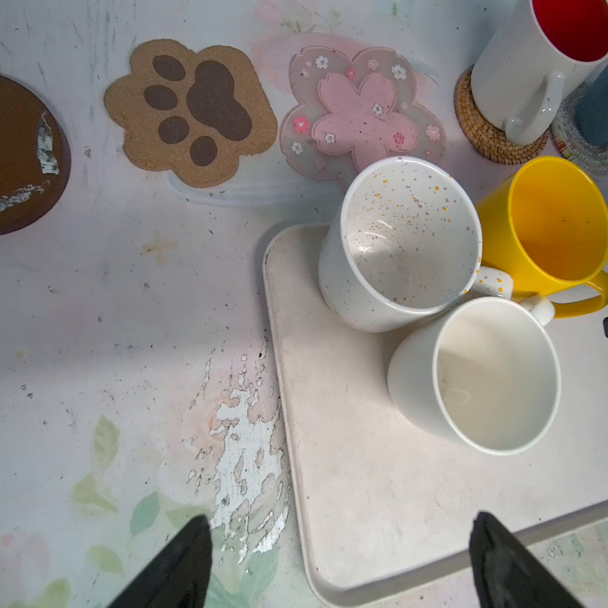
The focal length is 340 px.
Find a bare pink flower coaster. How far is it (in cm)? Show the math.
Pixel: (357, 121)
Edge pixels: (286, 117), (436, 119)
Size in the image = sqrt((436 - 286)**2 + (119 - 117)**2) = 150 px
Actual size ~ 14.3 cm
Distance = focal length * actual size / size in the image = 340 * 14.3 / 150 = 32.4 cm
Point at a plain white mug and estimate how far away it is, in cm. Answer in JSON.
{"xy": [522, 85], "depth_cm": 28.5}
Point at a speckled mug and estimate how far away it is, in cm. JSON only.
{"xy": [404, 243], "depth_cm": 27.8}
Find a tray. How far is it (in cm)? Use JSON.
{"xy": [394, 490], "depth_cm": 26.7}
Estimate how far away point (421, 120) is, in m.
0.323
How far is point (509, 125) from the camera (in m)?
0.311
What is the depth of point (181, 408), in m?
0.243
